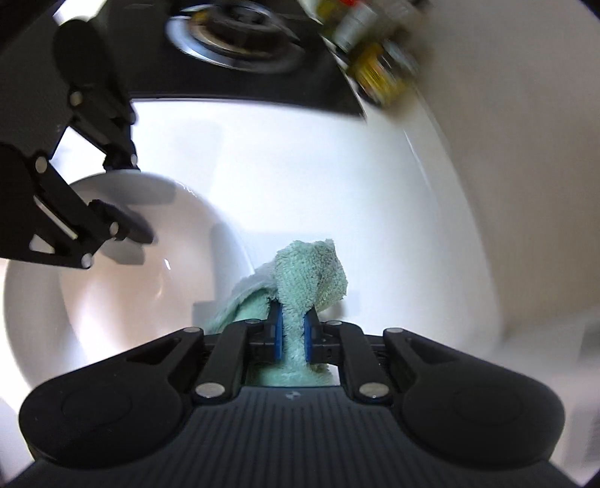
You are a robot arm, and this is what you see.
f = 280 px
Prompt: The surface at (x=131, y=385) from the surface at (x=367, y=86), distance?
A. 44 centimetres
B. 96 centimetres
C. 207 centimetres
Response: A.

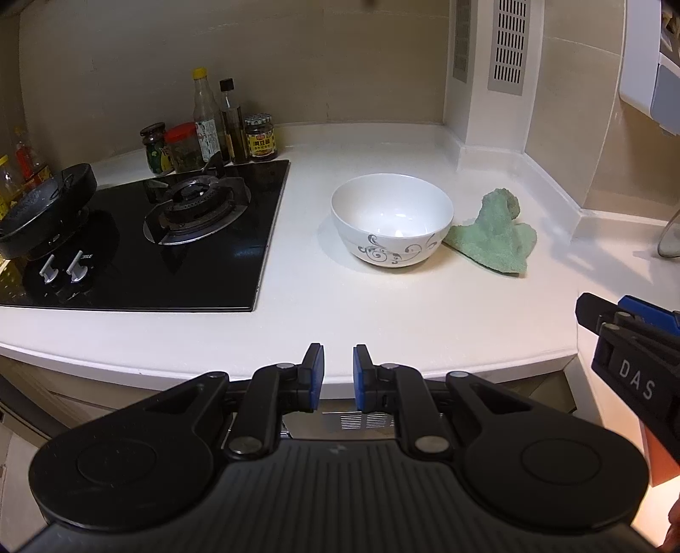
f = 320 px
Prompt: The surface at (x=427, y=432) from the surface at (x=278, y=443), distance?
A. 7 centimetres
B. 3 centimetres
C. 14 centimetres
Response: B.

